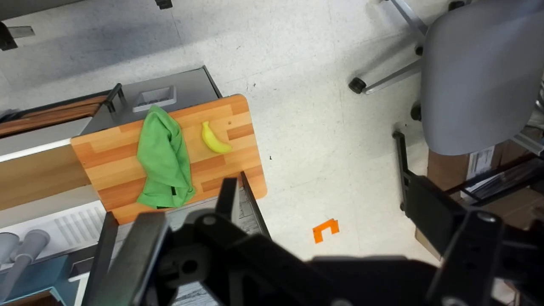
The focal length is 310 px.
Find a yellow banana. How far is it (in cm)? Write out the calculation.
Location: (222, 148)
Edges: (202, 128), (225, 152)
Size in the image = √((225 − 202)² + (152 − 128)²) = 33 px
Physical size ≈ 7.7 cm
Distance from the camera = focal length × physical size ÷ size in the image = 310 × 7.7 ÷ 33 = 72.3 cm
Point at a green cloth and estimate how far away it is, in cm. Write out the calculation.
Location: (163, 157)
Edges: (137, 156), (188, 156)
Size in the image = 188 − 137 = 51 px
Physical size ≈ 10.9 cm
Distance from the camera = focal length × physical size ÷ size in the image = 310 × 10.9 ÷ 51 = 66.3 cm
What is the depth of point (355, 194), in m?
1.648
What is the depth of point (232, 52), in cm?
119.7
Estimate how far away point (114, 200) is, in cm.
74.2
